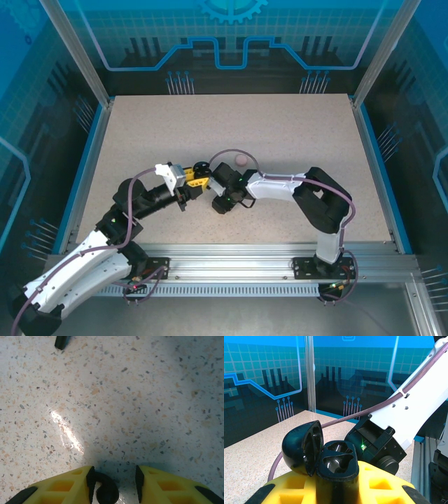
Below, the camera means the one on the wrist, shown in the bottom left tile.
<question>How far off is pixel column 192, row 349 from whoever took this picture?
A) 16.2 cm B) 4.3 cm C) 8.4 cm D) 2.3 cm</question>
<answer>C) 8.4 cm</answer>
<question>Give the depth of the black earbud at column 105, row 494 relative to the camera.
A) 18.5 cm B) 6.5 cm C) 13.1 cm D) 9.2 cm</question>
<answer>D) 9.2 cm</answer>
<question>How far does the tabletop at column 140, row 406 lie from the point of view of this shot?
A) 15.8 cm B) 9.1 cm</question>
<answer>B) 9.1 cm</answer>
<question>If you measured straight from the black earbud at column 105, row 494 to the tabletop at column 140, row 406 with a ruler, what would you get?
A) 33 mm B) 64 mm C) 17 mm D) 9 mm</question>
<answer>B) 64 mm</answer>
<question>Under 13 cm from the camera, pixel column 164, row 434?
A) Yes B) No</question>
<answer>A) Yes</answer>
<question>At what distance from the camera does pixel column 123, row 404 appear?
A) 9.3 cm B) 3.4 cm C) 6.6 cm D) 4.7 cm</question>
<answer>A) 9.3 cm</answer>
